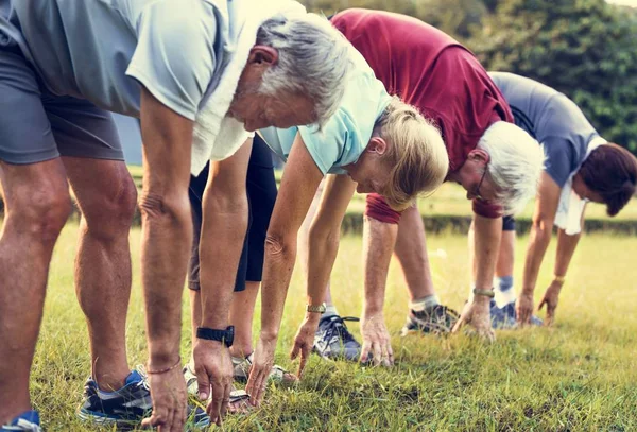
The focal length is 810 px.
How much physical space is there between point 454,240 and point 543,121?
6.52 m

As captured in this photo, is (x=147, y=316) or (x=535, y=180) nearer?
(x=147, y=316)

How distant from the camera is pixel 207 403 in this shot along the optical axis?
2.74 m

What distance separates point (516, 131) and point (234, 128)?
183cm

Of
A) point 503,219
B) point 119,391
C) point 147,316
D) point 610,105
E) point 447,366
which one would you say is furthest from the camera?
point 610,105

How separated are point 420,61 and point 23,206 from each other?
2.27m

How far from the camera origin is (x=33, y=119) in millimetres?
2168

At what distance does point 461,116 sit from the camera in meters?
3.75

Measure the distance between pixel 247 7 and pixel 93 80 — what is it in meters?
0.46

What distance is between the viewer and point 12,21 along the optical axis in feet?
7.22

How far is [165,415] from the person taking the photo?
2.13 m

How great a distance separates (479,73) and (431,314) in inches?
55.3

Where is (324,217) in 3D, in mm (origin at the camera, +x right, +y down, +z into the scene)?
(25, 4, 3424)

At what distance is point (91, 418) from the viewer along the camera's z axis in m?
2.61

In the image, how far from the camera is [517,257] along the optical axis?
10.4 metres

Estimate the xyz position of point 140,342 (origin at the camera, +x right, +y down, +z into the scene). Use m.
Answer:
(-0.83, 0.59, 3.77)

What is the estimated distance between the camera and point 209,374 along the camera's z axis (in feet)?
8.61

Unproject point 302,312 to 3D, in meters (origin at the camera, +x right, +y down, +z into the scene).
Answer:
(-0.10, 0.58, 4.83)

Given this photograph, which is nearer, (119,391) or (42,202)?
(42,202)

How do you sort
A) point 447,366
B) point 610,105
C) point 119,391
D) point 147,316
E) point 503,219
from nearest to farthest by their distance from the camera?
point 147,316 < point 119,391 < point 447,366 < point 503,219 < point 610,105

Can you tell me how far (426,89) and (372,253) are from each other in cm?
80

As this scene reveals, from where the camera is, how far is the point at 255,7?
217 centimetres

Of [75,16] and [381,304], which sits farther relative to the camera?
[381,304]
